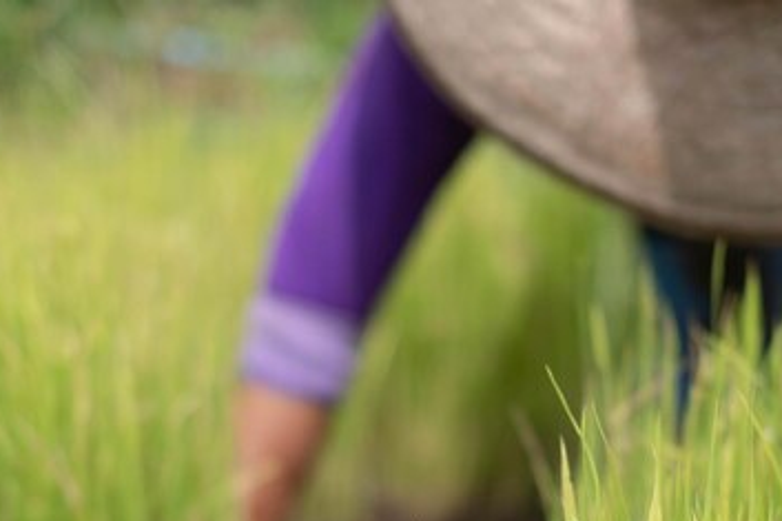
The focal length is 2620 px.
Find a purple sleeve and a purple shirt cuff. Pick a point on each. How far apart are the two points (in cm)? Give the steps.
Purple sleeve: pixel (348, 220), depth ≈ 237.8 cm
Purple shirt cuff: pixel (300, 349), depth ≈ 239.1 cm
Gap in the image plane ≈ 12.4 cm
Depth gap = 239.1 - 237.8 = 1.3 cm
Total distance = sqrt(gap in the image plane^2 + depth gap^2) = sqrt(12.4^2 + 1.3^2) = 12.5 cm
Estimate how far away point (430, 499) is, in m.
2.91
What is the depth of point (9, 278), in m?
2.19
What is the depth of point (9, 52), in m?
2.88
